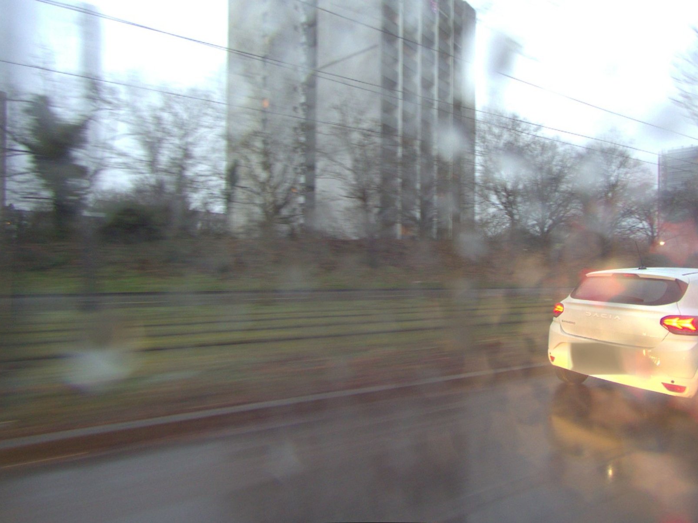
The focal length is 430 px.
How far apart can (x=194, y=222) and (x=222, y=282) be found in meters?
8.61

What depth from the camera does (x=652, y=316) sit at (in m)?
3.66

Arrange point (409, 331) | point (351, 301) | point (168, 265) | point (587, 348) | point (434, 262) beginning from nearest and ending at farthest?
1. point (587, 348)
2. point (409, 331)
3. point (351, 301)
4. point (168, 265)
5. point (434, 262)

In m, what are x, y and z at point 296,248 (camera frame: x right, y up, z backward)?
(-3.42, 0.82, -28.70)

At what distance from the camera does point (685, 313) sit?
3771 mm

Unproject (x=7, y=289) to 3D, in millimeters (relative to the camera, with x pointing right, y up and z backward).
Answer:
(-13827, -1104, -18475)

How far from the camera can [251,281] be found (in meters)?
23.7

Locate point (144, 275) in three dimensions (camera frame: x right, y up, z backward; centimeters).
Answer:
(-1027, -69, -2251)

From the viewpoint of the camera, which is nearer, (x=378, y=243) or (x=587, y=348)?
(x=587, y=348)

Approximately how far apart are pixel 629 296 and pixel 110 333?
8305 mm

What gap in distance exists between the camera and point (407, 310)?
12.2 m

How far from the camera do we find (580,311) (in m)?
4.03

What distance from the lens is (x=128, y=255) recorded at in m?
23.9

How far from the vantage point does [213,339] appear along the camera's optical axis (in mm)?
7582

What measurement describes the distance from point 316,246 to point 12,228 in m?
16.4

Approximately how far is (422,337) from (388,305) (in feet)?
20.2

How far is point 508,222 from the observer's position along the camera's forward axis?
3507cm

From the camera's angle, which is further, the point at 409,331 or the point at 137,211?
the point at 137,211

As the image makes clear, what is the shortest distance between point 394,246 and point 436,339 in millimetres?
25635

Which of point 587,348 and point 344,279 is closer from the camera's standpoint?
point 587,348

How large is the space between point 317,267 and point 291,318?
16.9 meters

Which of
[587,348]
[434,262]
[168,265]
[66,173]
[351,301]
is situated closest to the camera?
[587,348]

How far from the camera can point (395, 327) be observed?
899 centimetres
